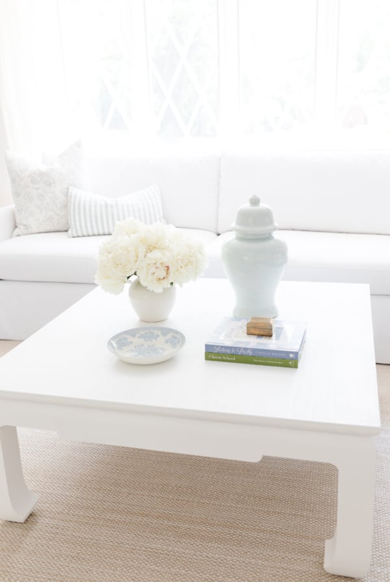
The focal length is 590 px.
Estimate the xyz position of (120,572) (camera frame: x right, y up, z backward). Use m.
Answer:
(-0.16, -0.62, -1.31)

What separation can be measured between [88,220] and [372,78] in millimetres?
1689

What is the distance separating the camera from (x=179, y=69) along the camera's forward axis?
3412mm

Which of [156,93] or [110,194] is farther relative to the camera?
[156,93]

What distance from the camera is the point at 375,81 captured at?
10.3 ft

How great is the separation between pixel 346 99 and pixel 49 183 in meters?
1.65

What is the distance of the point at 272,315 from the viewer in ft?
5.56

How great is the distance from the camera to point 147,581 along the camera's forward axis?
1286 millimetres

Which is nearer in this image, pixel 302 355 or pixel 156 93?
pixel 302 355

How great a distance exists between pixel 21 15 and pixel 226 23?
1.21 meters

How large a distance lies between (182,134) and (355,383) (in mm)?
2543

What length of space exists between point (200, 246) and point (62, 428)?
24.4 inches

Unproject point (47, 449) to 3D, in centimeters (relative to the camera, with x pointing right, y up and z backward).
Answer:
(-45, -49, -182)

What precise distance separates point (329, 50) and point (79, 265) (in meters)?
1.79

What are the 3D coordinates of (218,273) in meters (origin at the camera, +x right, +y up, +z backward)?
(0.10, 0.07, -2.41)

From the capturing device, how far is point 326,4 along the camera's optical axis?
3080 mm

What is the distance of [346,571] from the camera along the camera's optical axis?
1.25 meters

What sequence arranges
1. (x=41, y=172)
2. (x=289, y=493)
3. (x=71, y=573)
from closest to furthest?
(x=71, y=573) < (x=289, y=493) < (x=41, y=172)

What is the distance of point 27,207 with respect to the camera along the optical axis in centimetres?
283

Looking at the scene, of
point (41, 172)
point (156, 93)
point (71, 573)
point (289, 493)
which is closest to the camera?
point (71, 573)

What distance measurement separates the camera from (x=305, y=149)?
2787mm

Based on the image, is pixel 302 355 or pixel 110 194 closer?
pixel 302 355

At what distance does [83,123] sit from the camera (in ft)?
12.0
